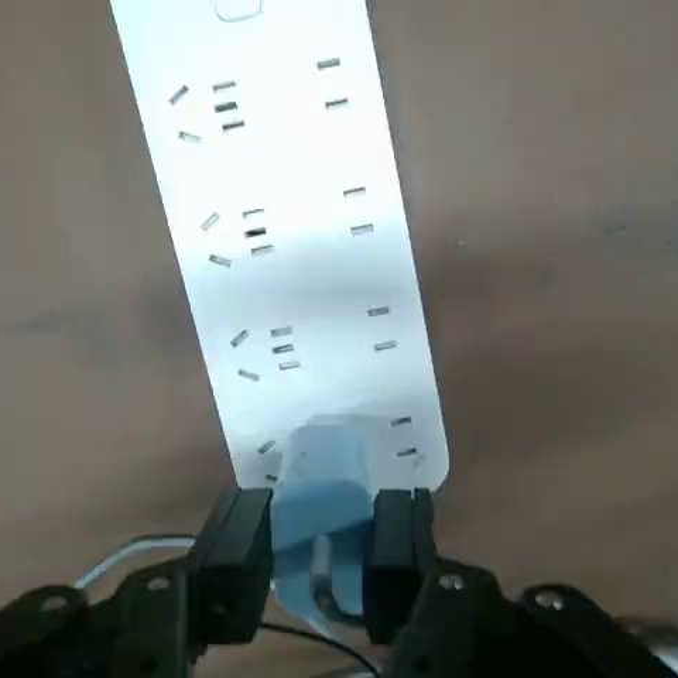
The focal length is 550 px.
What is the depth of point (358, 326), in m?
0.195
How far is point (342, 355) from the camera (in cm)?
19.6
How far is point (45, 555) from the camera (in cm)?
23.6
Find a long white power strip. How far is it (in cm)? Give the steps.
Pixel: (259, 92)
Opposite edges: (178, 262), (405, 219)
Apparent size = √((405 − 178)² + (262 − 219)²) = 231 px
Actual size ≈ 8.0 cm
Depth = focal length × actual size / apparent size = 550 × 8.0 / 231 = 19.0 cm
